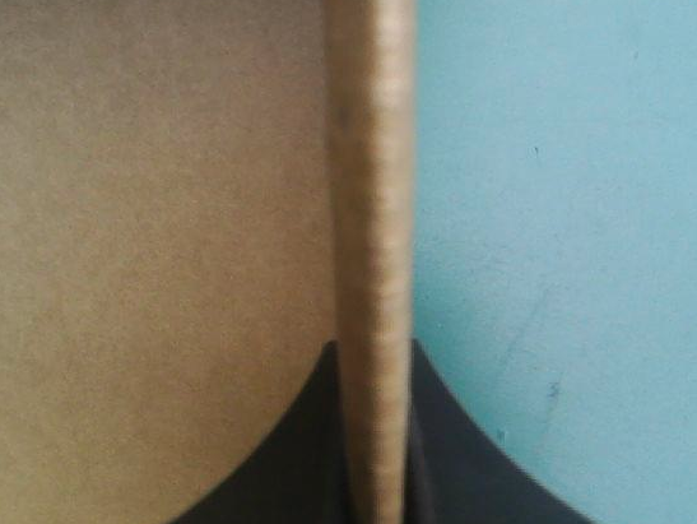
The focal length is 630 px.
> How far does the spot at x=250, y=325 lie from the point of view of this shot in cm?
17.2 cm
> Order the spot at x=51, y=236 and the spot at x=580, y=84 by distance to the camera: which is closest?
the spot at x=51, y=236
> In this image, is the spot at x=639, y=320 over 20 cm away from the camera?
yes
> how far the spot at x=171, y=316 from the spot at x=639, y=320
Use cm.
28.1 cm
